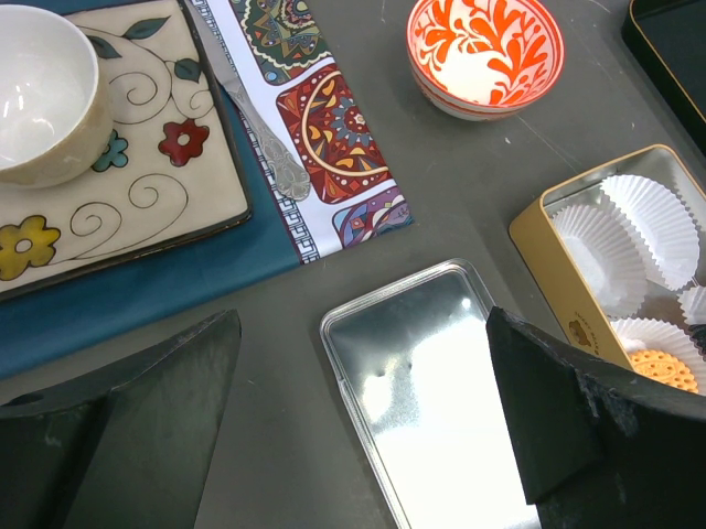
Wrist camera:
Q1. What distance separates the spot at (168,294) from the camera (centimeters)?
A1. 28.9

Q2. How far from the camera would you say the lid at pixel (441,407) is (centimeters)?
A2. 28.5

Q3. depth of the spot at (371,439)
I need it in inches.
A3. 10.9

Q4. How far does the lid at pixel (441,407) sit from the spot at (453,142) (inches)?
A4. 8.0

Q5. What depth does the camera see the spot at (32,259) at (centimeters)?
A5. 28.4

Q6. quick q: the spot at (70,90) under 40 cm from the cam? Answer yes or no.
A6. yes

